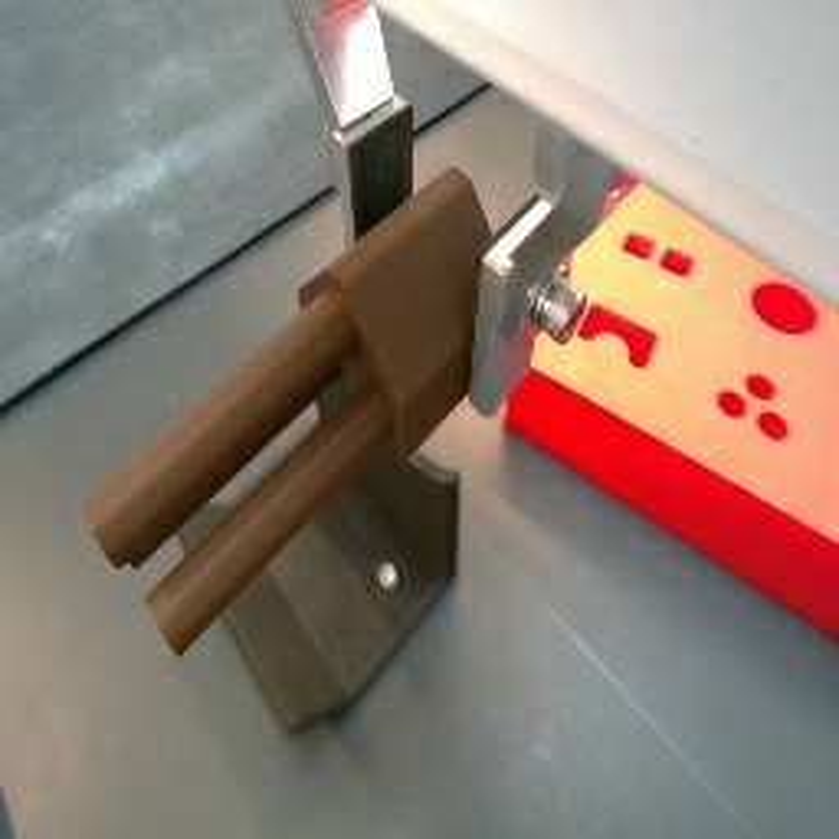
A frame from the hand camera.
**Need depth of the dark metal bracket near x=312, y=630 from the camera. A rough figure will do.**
Approx. 27 cm.

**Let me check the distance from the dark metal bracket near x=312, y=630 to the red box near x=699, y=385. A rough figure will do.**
Approx. 23 cm.

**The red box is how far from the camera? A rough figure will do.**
Approx. 28 cm.

